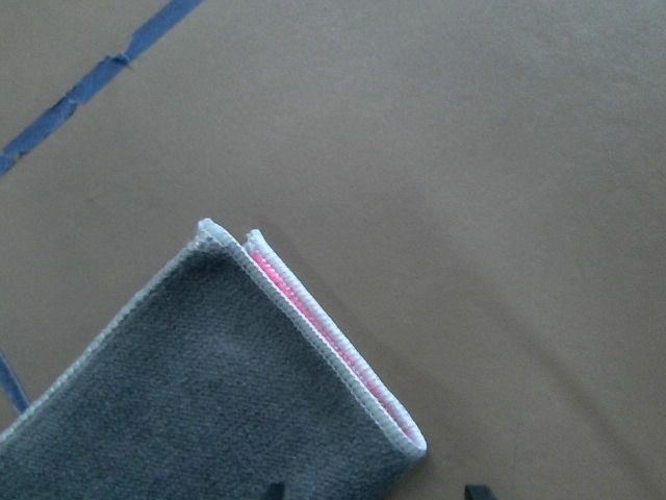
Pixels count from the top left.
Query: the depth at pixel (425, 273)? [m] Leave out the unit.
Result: 0.196
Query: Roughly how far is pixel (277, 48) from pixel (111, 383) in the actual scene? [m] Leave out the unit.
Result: 0.159
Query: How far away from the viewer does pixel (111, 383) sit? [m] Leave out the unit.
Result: 0.201
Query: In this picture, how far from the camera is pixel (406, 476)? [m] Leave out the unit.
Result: 0.193
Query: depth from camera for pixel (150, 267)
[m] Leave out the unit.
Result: 0.211
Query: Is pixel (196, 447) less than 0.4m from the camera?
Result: Yes.
